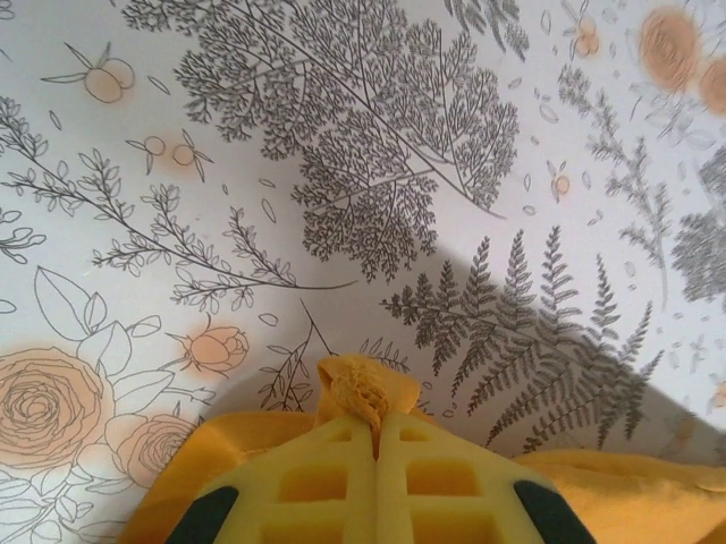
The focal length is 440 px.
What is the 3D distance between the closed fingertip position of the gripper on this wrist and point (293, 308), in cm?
7.8

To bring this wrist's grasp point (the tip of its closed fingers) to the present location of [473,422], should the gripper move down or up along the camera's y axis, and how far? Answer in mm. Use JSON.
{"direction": "down", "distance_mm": 31}

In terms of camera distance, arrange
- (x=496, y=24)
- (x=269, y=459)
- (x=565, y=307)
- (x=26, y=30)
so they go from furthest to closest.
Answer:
(x=565, y=307)
(x=496, y=24)
(x=26, y=30)
(x=269, y=459)

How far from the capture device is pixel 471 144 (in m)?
0.182

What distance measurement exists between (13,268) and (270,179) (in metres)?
0.084

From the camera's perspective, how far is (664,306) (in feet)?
0.743

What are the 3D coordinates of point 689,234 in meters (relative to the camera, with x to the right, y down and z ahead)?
(0.169, -0.020, 0.229)

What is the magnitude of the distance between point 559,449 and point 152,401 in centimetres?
18.1

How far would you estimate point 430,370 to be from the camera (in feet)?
0.603

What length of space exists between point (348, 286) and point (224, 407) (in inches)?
2.47

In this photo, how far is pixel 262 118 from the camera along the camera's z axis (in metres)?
0.154

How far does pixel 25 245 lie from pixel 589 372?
23.4cm

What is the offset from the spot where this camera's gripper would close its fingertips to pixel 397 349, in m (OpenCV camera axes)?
(0.011, -0.003, 0.084)

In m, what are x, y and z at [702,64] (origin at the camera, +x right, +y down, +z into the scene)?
(0.171, -0.106, 0.223)

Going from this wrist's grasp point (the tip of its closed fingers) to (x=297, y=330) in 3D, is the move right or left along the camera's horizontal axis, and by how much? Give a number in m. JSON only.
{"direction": "left", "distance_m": 0.027}

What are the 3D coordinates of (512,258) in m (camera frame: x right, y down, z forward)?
(0.063, -0.006, 0.193)

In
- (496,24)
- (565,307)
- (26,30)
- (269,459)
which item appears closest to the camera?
(269,459)

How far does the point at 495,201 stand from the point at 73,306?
161mm

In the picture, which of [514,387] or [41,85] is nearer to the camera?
[41,85]

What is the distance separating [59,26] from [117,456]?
0.450ft

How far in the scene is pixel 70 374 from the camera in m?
0.140

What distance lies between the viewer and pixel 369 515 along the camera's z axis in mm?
57

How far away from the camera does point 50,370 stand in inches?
5.45

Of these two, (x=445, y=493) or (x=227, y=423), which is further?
(x=227, y=423)

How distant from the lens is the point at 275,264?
15.9cm

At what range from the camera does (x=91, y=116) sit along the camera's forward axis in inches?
5.40

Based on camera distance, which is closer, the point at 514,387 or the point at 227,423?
the point at 227,423
